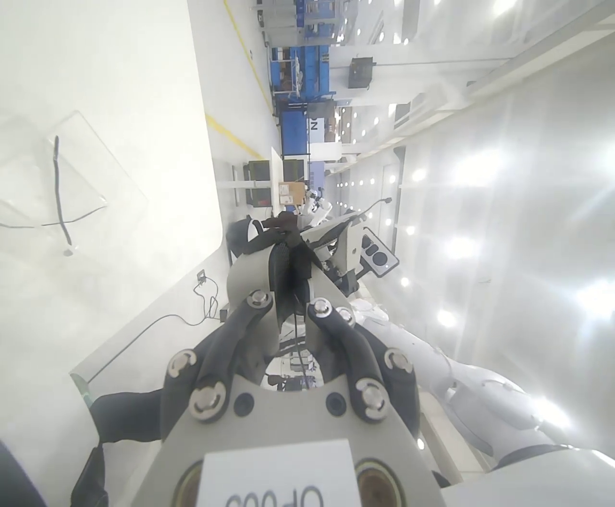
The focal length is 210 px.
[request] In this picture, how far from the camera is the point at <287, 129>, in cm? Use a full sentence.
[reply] Measured from the camera, the point at <287, 129> is 526.1 centimetres away.
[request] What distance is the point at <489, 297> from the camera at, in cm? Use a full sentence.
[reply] The point at <489, 297> lies at roughly 380.6 centimetres from the camera.
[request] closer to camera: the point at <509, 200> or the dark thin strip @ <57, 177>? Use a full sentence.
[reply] Out of the point at <509, 200> and the dark thin strip @ <57, 177>, closest to the camera is the dark thin strip @ <57, 177>.
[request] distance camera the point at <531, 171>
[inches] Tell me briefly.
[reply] The depth of the point at <531, 171> is 130.8 inches.
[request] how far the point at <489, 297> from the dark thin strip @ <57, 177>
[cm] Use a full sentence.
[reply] Measured point to point, the point at <489, 297> and the dark thin strip @ <57, 177> are 521.3 centimetres apart.
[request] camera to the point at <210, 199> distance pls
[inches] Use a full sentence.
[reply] Seen from the camera, the point at <210, 199> lies at a depth of 19.0 inches.
